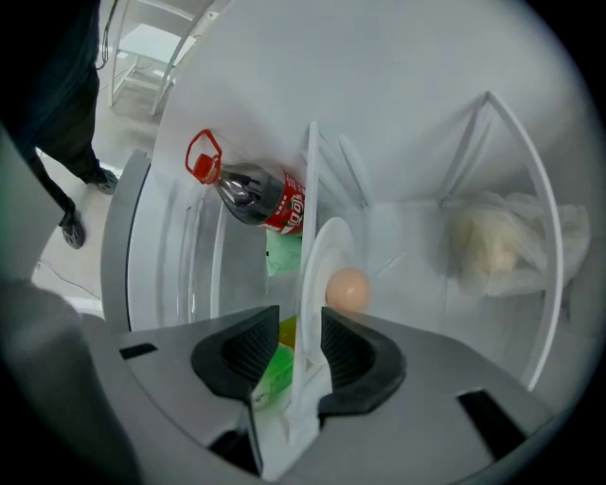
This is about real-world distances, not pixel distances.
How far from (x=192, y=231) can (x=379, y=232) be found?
0.422m

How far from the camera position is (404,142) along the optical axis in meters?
0.144

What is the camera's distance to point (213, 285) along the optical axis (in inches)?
8.10

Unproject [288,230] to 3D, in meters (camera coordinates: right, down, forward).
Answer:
(-0.027, -0.017, 0.259)

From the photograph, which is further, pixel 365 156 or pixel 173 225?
pixel 173 225

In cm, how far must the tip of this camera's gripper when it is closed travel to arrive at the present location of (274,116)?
19.7

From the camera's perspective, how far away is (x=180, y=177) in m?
0.231

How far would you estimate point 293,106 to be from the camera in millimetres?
119

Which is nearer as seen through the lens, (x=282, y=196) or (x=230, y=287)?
(x=282, y=196)

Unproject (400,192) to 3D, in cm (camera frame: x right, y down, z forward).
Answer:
(21.3, -10.3, 27.1)

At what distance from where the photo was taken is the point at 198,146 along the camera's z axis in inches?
6.40

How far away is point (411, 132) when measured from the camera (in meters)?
0.125

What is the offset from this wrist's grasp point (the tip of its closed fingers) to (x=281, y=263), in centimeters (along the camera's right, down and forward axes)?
(-3.8, -0.2, 19.2)

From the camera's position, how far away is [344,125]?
139 mm

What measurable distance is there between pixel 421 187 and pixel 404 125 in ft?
0.553

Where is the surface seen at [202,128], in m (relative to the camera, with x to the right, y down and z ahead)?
(-0.132, -0.146, 0.136)

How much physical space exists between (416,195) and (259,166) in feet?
1.083

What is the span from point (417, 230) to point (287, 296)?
39.5 cm

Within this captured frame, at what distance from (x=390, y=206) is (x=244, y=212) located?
0.339 meters

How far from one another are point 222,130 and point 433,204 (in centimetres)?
44.2

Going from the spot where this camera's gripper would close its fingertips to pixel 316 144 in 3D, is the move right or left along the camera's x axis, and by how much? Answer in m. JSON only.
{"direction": "right", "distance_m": 0.021}

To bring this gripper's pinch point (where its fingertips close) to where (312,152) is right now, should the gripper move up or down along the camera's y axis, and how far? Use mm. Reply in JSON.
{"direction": "up", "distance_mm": 140}

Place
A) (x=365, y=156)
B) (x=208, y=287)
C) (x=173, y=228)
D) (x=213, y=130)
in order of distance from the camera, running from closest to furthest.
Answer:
1. (x=213, y=130)
2. (x=365, y=156)
3. (x=208, y=287)
4. (x=173, y=228)

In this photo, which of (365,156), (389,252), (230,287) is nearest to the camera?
(365,156)

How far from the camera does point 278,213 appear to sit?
0.213 m

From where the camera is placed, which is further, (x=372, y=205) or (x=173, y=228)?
(x=372, y=205)

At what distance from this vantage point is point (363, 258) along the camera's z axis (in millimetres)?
353
